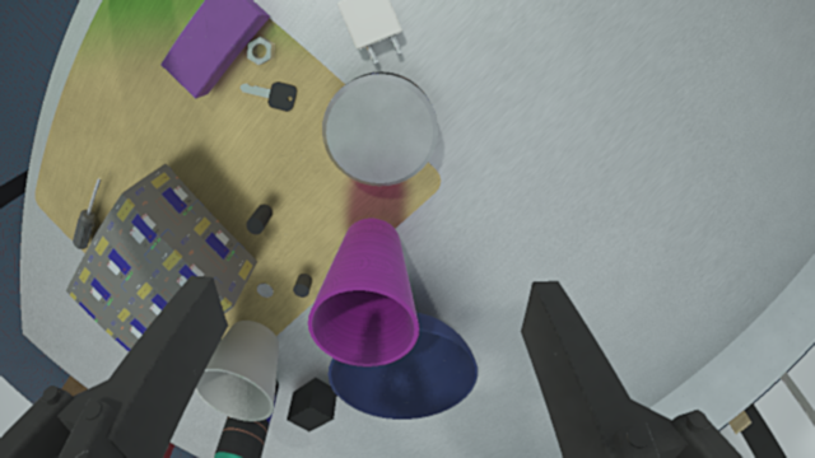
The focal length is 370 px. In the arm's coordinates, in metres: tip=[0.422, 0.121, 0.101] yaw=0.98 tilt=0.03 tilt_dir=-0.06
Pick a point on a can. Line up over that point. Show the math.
Can: at (380, 129)
Going straight down, the gripper lands at: (386, 140)
Offset right in the image: about -0.004 m
Offset up in the image: about 0.008 m
Image right, in the arm's axes = (cos(yaw), sin(yaw)) = (cos(0.98), sin(0.98)) = (0.557, 0.830)
Image up, in the arm's axes = (-sin(yaw), cos(yaw)) = (-0.830, 0.557)
Move = offset right * image right + offset up * image up = -0.004 * (0.557, 0.830) + 0.008 * (-0.830, 0.557) = (-0.009, 0.001) m
New position = tip + move = (0.422, 0.121) + (-0.009, 0.001) = (0.413, 0.122) m
Distance to move = sqrt((-0.009)^2 + 0.001^2) = 0.009 m
Lined up to begin with (within 0.02 m)? 0.009 < 0.02, so yes
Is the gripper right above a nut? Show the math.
Nut: at (254, 48)
Going straight down, the gripper lands at: (386, 140)
Offset right in the image: about -0.104 m
Offset up in the image: about 0.073 m
Image right, in the arm's axes = (cos(yaw), sin(yaw)) = (cos(0.98), sin(0.98)) = (0.557, 0.830)
Image up, in the arm's axes = (-sin(yaw), cos(yaw)) = (-0.830, 0.557)
Move = offset right * image right + offset up * image up = -0.104 * (0.557, 0.830) + 0.073 * (-0.830, 0.557) = (-0.119, -0.046) m
New position = tip + move = (0.422, 0.121) + (-0.119, -0.046) = (0.303, 0.075) m
Distance to move = sqrt((-0.119)^2 + (-0.046)^2) = 0.128 m
Lined up (within 0.02 m)? 0.128 >= 0.02, so no
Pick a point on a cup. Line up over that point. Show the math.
Cup: at (366, 313)
Going straight down, the gripper lands at: (386, 140)
Offset right in the image: about -0.020 m
Offset up in the image: about -0.136 m
Image right, in the arm's axes = (cos(yaw), sin(yaw)) = (cos(0.98), sin(0.98)) = (0.557, 0.830)
Image up, in the arm's axes = (-sin(yaw), cos(yaw)) = (-0.830, 0.557)
Move = offset right * image right + offset up * image up = -0.020 * (0.557, 0.830) + (-0.136) * (-0.830, 0.557) = (0.102, -0.092) m
New position = tip + move = (0.422, 0.121) + (0.102, -0.092) = (0.524, 0.029) m
Distance to move = sqrt(0.102^2 + (-0.092)^2) = 0.137 m
Lined up to begin with (within 0.02 m)? 0.137 >= 0.02, so no
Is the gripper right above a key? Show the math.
Key: at (275, 94)
Going straight down, the gripper lands at: (386, 140)
Offset right in the image: about -0.090 m
Offset up in the image: about 0.034 m
Image right, in the arm's axes = (cos(yaw), sin(yaw)) = (cos(0.98), sin(0.98)) = (0.557, 0.830)
Image up, in the arm's axes = (-sin(yaw), cos(yaw)) = (-0.830, 0.557)
Move = offset right * image right + offset up * image up = -0.090 * (0.557, 0.830) + 0.034 * (-0.830, 0.557) = (-0.078, -0.056) m
New position = tip + move = (0.422, 0.121) + (-0.078, -0.056) = (0.344, 0.065) m
Distance to move = sqrt((-0.078)^2 + (-0.056)^2) = 0.096 m
Lined up (within 0.02 m)? 0.096 >= 0.02, so no
